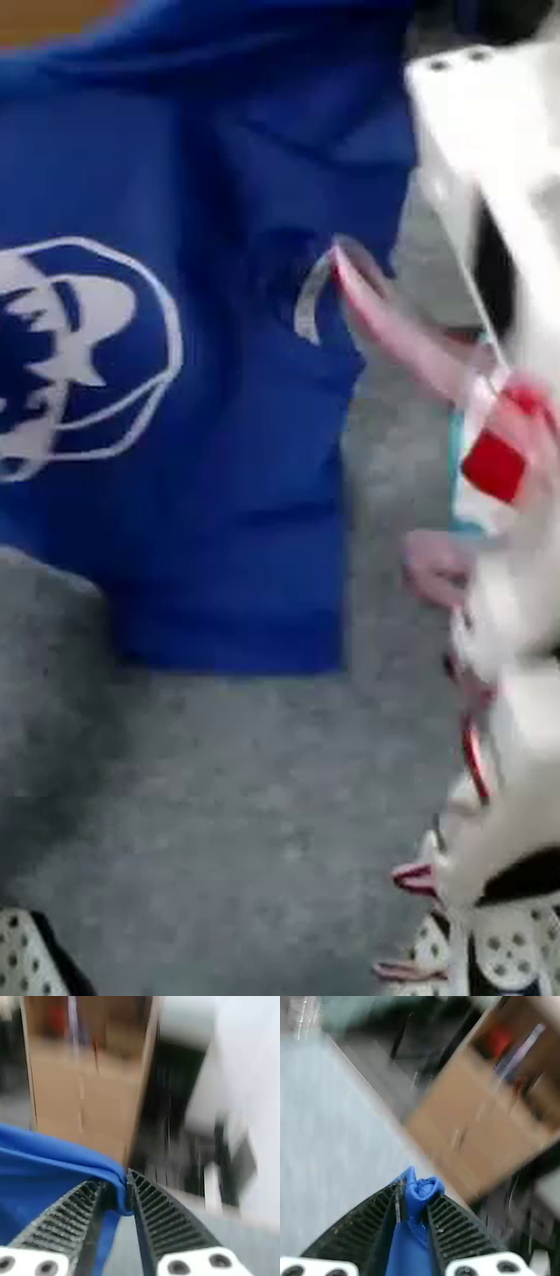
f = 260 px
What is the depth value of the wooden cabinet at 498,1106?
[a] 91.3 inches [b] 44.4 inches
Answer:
[b]
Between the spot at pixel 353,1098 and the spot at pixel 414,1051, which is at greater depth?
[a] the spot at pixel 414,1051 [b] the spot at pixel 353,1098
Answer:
[a]
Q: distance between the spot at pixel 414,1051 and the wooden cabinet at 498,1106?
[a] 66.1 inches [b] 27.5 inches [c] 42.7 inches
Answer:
[c]
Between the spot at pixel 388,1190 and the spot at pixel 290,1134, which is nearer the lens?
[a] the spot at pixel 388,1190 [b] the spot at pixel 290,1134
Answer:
[a]
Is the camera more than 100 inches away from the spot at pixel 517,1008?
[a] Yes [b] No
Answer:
[b]
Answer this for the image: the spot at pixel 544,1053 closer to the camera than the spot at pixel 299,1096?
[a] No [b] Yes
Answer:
[a]
